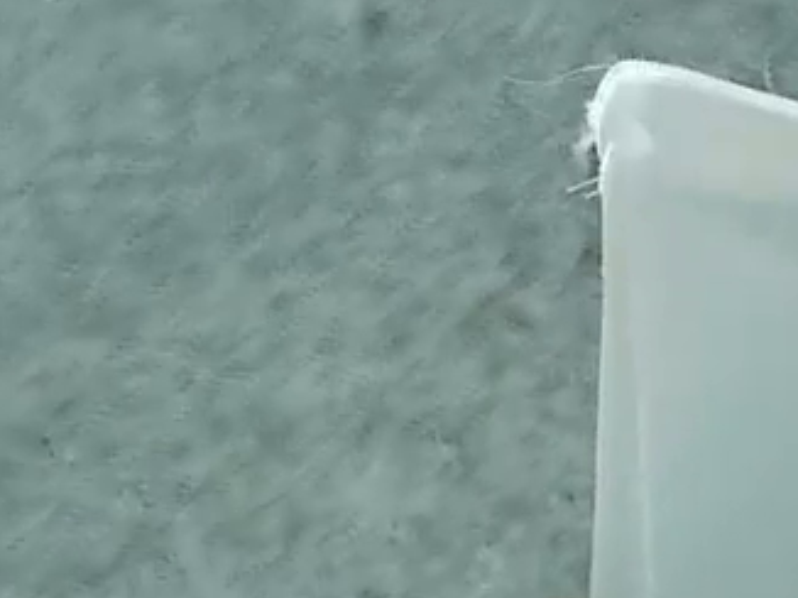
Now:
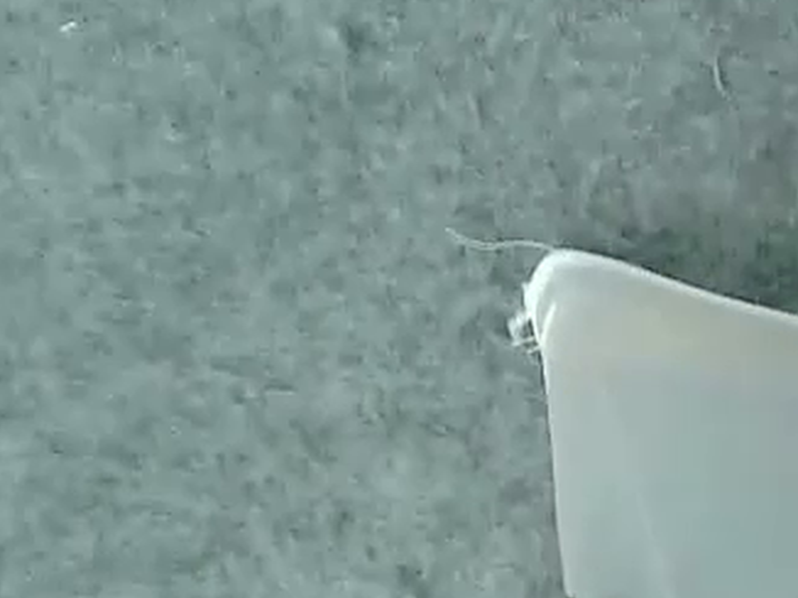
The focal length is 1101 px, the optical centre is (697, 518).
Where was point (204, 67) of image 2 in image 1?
[201, 43]
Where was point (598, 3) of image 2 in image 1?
[646, 5]
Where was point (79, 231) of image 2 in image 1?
[30, 195]
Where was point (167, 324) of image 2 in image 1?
[114, 298]
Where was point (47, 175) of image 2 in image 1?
[5, 134]
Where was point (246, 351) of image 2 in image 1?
[204, 330]
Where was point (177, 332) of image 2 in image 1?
[125, 306]
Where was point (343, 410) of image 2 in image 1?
[315, 403]
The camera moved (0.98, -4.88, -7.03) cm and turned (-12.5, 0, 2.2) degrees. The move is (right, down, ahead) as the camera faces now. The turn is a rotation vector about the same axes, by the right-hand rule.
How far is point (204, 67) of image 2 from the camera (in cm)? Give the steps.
Match in image 1: (201, 43)
Lens distortion: small
With the camera's turn undone = (201, 43) rotated by (12.5, 0, -2.2) degrees = (111, -254)
Disparity in y = -254 - 67 = -321 px
Pixels from centre = -254 - 518 = -772 px
Depth = (focal length × move down - pixels from centre × move ahead) / disparity = (1101 × (-4.88) - (-772) × (-7.03)) / (-321) = (-5372.88 - 5427.16) / (-321) = -10800.04 / (-321) = 33.6 cm
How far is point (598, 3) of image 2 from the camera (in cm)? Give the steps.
Match in image 1: (646, 5)
Lens distortion: small
With the camera's turn undone = (646, 5) rotated by (12.5, 0, -2.2) degrees = (611, -323)
Disparity in y = -323 - 3 = -326 px
Pixels from centre = -323 - 518 = -841 px
Depth = (focal length × move down - pixels from centre × move ahead) / disparity = (1101 × (-4.88) - (-841) × (-7.03)) / (-326) = (-5372.88 - 5912.23) / (-326) = -11285.11 / (-326) = 34.6 cm
